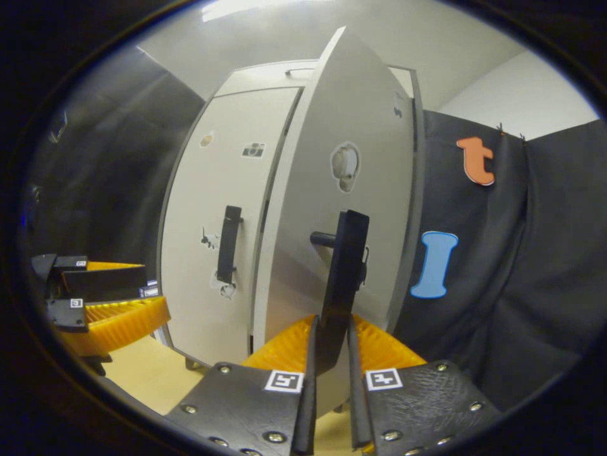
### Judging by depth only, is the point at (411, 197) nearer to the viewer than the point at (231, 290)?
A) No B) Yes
B

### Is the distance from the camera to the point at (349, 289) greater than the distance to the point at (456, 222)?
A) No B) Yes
A

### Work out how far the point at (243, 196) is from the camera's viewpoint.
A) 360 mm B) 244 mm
A

